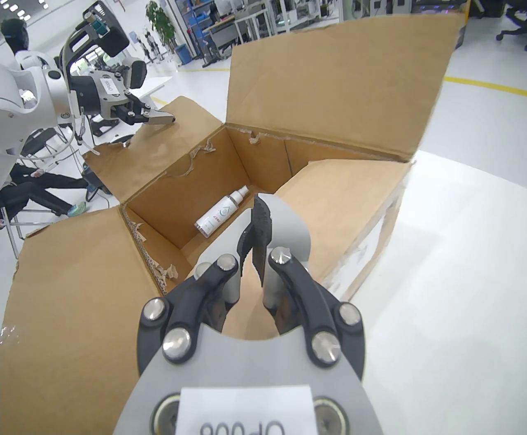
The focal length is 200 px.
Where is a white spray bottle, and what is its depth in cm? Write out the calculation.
Pixel: (220, 213)
Edges: (200, 231), (247, 187)
Size in the image = sqrt((247 - 200)^2 + (231 - 187)^2) = 64 px
Real size: about 13.8 cm
Depth = focal length * real size / size in the image = 200 * 13.8 / 64 = 43.1 cm
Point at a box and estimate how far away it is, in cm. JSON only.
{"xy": [346, 206], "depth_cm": 17.3}
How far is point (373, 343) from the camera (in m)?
0.225
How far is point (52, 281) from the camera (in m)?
0.185
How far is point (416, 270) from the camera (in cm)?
25.4
